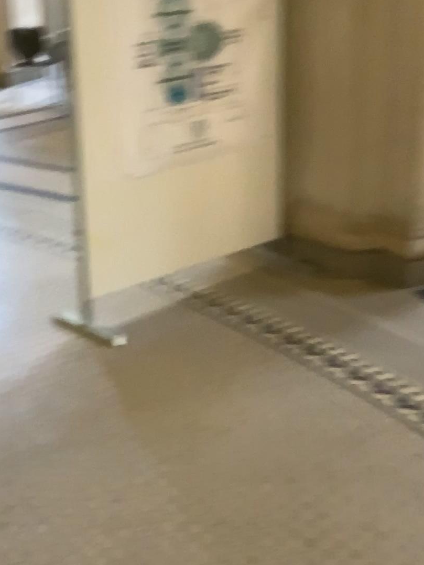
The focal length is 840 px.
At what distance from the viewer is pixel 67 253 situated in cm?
450

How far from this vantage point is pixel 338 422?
2.91m

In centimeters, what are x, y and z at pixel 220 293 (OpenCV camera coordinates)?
(4, 5, 399)

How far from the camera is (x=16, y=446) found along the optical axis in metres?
2.76

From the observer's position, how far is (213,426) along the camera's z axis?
288 centimetres

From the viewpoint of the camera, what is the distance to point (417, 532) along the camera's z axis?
2.38 m

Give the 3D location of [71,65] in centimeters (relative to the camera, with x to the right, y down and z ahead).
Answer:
(-57, -88, 335)

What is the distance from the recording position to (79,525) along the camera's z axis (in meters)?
2.40

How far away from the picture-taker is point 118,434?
9.28 feet

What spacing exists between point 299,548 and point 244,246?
206 centimetres

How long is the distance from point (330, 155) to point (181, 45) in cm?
99

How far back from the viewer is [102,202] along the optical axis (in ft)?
11.3

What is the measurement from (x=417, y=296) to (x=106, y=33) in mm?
1829

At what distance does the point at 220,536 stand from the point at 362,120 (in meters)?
2.29

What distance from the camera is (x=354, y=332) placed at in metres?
3.59

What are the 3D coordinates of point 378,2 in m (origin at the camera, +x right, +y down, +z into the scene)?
(0.76, -1.28, 3.80)
